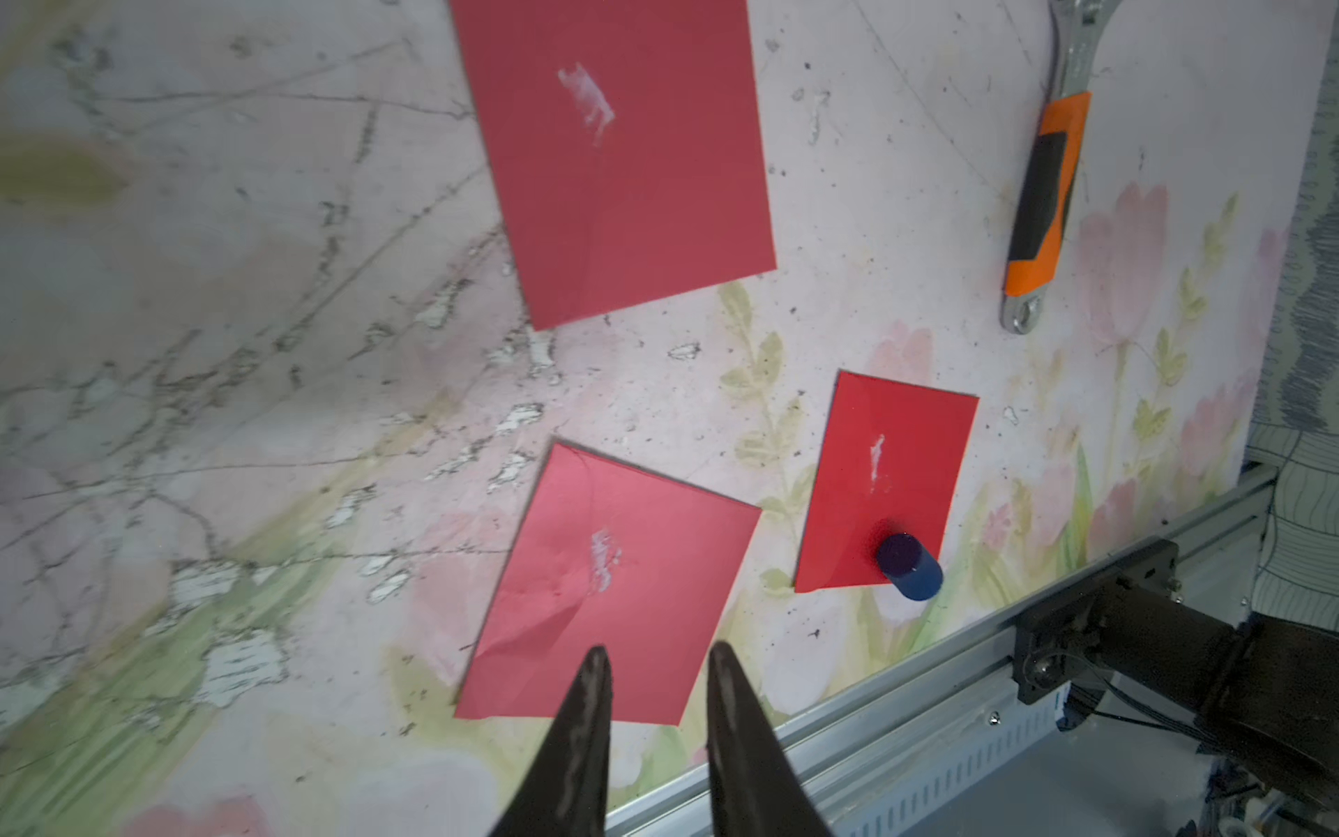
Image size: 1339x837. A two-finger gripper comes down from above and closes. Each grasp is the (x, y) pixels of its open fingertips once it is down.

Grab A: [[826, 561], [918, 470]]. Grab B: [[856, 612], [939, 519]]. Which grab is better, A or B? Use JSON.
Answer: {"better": "B", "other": "misses"}

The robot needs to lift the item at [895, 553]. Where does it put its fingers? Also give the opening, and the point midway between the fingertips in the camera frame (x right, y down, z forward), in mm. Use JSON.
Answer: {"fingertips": [[871, 593], [919, 527]], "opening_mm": 45, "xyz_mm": [133, 81, 266]}

